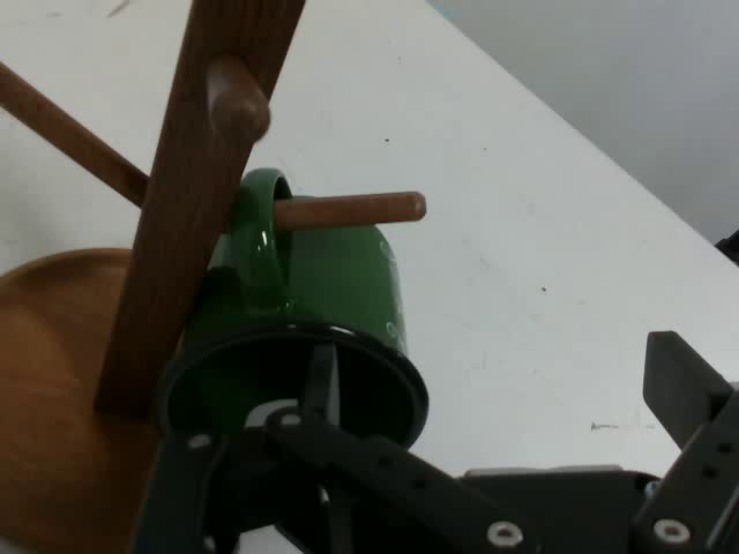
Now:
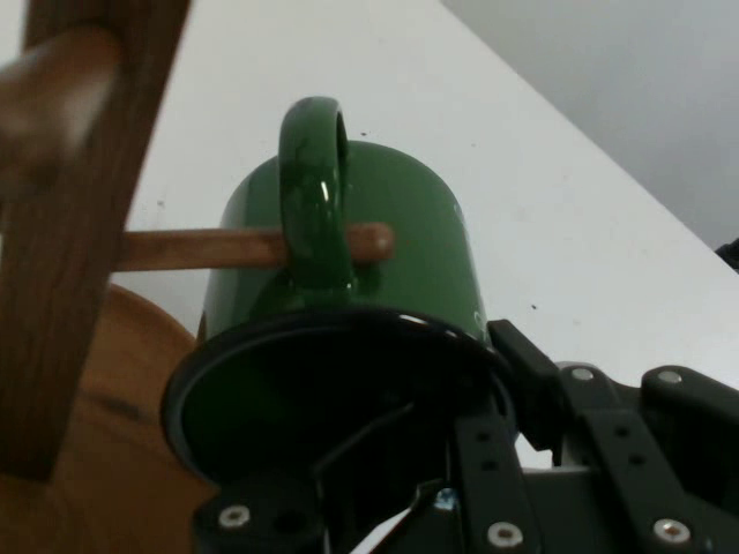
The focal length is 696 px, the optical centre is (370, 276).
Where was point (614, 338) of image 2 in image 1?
[619, 316]
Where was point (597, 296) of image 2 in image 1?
[603, 279]
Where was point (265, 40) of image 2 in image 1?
[302, 58]
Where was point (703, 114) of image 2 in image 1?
[704, 118]
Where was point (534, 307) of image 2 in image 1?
[545, 288]
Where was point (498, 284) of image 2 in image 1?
[513, 268]
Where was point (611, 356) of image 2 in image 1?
[616, 331]
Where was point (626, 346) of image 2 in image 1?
[629, 323]
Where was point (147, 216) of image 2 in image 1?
hidden
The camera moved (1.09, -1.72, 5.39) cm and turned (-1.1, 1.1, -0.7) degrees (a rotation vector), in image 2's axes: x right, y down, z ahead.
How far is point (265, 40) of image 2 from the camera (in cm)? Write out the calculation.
Match in image 1: (302, 58)
Lens distortion: small
Without the rotation = (302, 58) rotated by (1.1, -1.1, 0.7) degrees = (291, 42)
Disparity in x = 291 - 265 = 26 px
Pixels from centre = 291 - 370 = -79 px
Depth = (focal length * move right - pixels from centre * move ahead) / disparity = (696 * 1.09 - (-79) * 5.39) / 26 = (758.64 - (-425.81)) / 26 = 1184.45 / 26 = 45.6 cm
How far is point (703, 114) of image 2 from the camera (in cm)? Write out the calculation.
Match in image 1: (704, 118)
Lens distortion: small
Without the rotation = (704, 118) rotated by (1.1, -1.1, 0.7) degrees = (691, 109)
Disparity in x = 691 - 703 = -12 px
Pixels from centre = 691 - 370 = 321 px
Depth = (focal length * move right - pixels from centre * move ahead) / disparity = (696 * 1.09 - 321 * 5.39) / (-12) = (758.64 - 1730.19) / (-12) = -971.55 / (-12) = 81.0 cm
